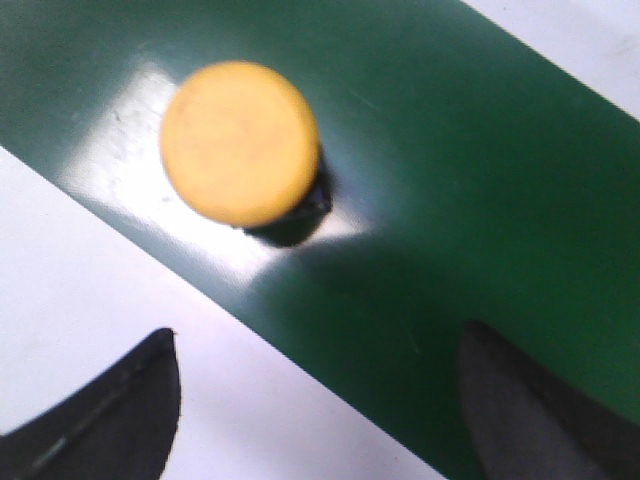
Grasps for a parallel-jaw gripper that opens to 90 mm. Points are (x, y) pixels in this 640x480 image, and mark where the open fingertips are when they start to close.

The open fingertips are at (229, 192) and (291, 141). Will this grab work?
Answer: No

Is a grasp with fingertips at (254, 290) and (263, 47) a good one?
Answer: Yes

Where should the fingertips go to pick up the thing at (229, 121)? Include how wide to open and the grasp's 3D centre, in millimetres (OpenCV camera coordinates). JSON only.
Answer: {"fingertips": [[181, 239], [338, 94]], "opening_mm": 56, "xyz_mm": [-15, -16, 128]}

